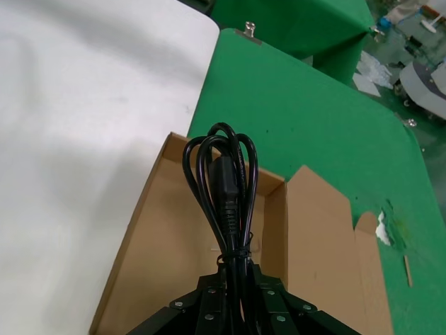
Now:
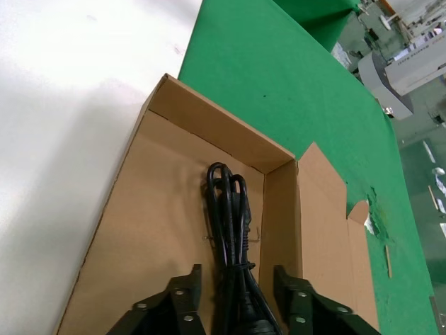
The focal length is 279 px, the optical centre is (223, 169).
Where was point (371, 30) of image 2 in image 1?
[412, 37]
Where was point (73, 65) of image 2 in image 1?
[113, 134]
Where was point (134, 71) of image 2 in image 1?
[155, 131]
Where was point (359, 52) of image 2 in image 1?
[400, 62]
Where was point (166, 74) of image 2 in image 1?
[171, 132]
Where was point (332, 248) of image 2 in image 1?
[329, 256]
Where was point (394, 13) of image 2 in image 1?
[438, 14]
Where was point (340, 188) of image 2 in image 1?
[342, 203]
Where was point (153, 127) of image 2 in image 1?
[170, 169]
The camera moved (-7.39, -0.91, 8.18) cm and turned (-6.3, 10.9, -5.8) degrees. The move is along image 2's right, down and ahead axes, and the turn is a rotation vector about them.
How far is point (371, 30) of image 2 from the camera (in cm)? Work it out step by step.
Match in image 1: (412, 37)
Lens distortion: small
With the camera's turn undone = (412, 37) rotated by (6.3, -10.9, 5.8) degrees = (363, 31)
Parallax in x = 363 - 371 = -8 px, too small to triangulate
Depth by eye ~ 438.0 cm
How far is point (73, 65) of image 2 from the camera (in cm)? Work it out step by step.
Match in image 1: (113, 134)
Lens distortion: small
With the camera's turn undone = (113, 134) rotated by (6.3, -10.9, 5.8) degrees = (49, 82)
Parallax in x = 49 - 73 = -24 px
Pixels from centre = 49 - 223 = -174 px
Depth = (focal length * move right - pixels from centre * move ahead) / parallax = (279 * (-7.39) - (-174) * 8.18) / (-24) = (-2061.81 - (-1423.32)) / (-24) = -638.49 / (-24) = 26.6 cm
